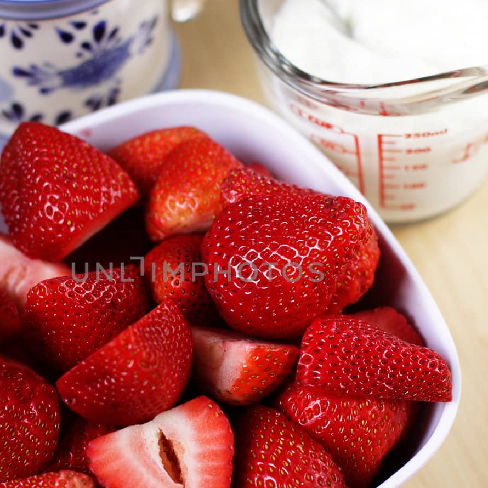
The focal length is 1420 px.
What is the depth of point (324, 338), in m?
0.422
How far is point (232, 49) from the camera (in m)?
0.570
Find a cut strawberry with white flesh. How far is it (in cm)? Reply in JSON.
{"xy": [173, 474], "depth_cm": 41.7}
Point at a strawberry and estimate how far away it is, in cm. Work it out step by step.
Position in the image: (280, 260)
Edges: (215, 304), (361, 204)
Apparent span = sqrt((361 - 215)**2 + (304 - 204)**2) = 177 px
Real span ~ 5.3 cm
Distance = focal length * real span / apparent span = 1420 * 5.3 / 177 = 42.5 cm
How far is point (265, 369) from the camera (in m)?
0.425
